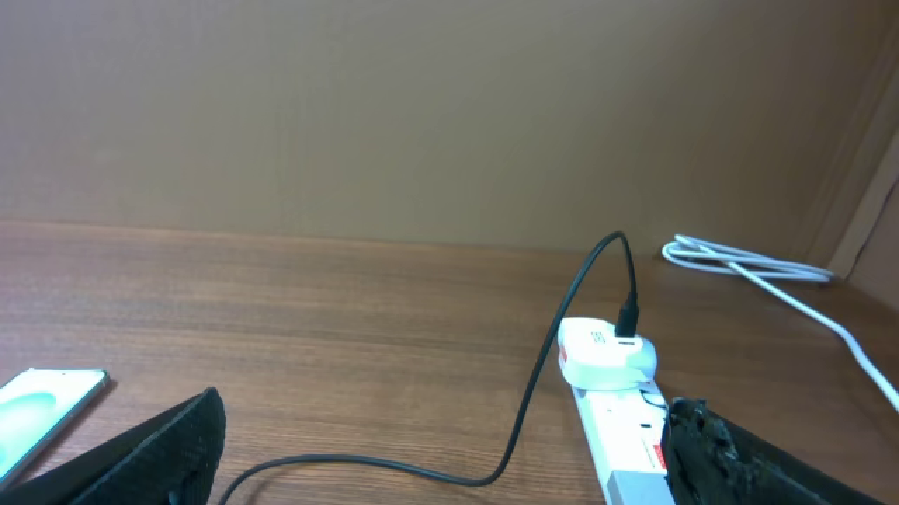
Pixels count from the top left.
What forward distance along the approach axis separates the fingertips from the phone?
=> 18.5 cm
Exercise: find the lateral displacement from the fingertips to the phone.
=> 29.6 cm left
